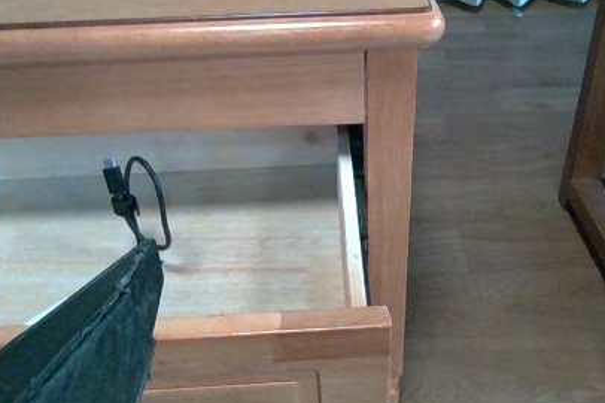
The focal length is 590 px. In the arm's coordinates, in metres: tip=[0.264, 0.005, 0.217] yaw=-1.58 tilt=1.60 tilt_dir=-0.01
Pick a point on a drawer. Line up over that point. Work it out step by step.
Drawer: at (271, 373)
Spot straight below the gripper: below the image
Gap right in the image: about -0.054 m
Gap up in the image: about 0.132 m
Image right, in the arm's axes = (cos(yaw), sin(yaw)) = (cos(-1.58), sin(-1.58)) = (-0.009, -1.000)
Image up, in the arm's axes = (-sin(yaw), cos(yaw)) = (1.000, -0.009)
Move = gap right * image right + gap up * image up = -0.054 * (-0.009, -1.000) + 0.132 * (1.000, -0.009) = (0.132, 0.053) m
Goal = tip + move = (0.264, 0.005) + (0.132, 0.053) = (0.396, 0.058) m
Length of the move = sqrt(0.132^2 + 0.053^2) = 0.142 m
Lined up before the move (within 0.02 m)? 0.142 >= 0.02, so no
